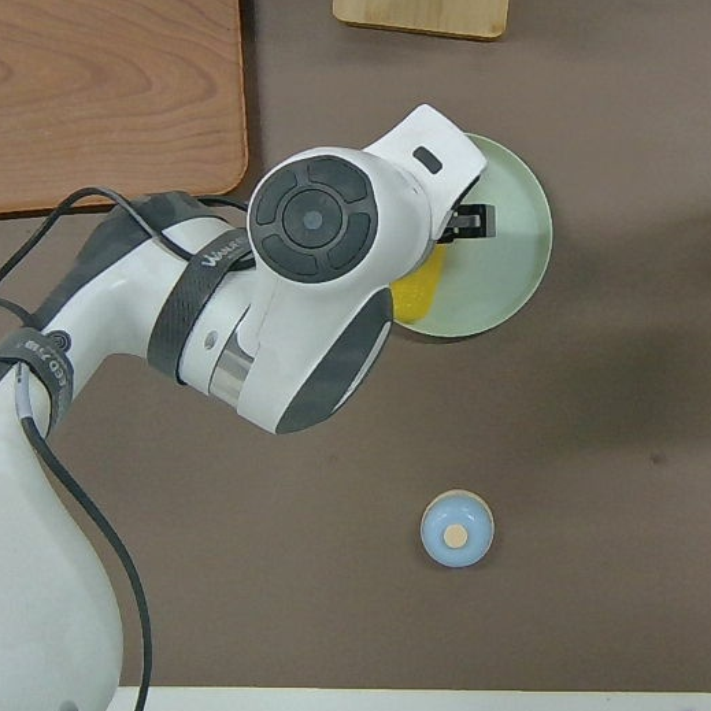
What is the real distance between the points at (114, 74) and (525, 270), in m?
0.415
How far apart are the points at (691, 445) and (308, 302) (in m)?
0.453
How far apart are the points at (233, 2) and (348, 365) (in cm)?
46.2
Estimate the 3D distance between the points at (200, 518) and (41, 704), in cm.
47.1
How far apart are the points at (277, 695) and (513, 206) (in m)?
0.476
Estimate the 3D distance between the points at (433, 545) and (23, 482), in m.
0.431
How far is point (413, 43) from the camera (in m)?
0.873
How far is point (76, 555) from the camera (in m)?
0.410
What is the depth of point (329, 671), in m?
0.817
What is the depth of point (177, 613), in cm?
82.1
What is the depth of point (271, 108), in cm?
86.6
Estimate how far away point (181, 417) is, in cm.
84.1
